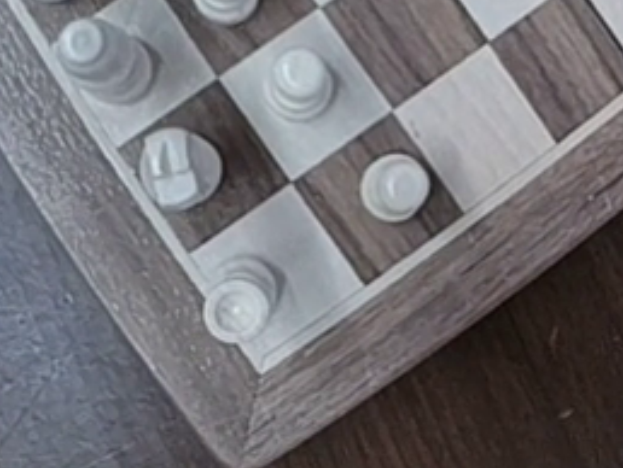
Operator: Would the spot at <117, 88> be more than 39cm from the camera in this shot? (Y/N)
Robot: N
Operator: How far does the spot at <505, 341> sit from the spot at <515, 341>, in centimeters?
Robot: roughly 0.3cm
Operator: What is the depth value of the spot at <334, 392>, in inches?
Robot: roughly 7.8in
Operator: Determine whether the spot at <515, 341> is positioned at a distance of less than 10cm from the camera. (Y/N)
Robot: N
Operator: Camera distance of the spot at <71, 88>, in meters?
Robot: roughly 0.190m
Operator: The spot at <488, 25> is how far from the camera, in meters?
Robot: roughly 0.194m
